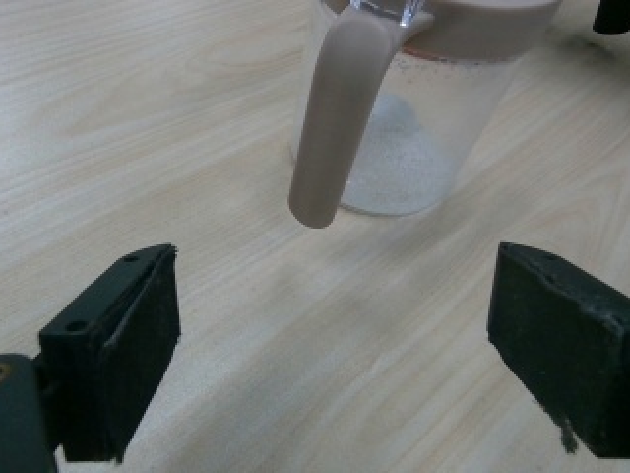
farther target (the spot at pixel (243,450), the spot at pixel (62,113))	the spot at pixel (62,113)
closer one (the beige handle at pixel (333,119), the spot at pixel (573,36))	the beige handle at pixel (333,119)
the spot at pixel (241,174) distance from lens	7.5 inches
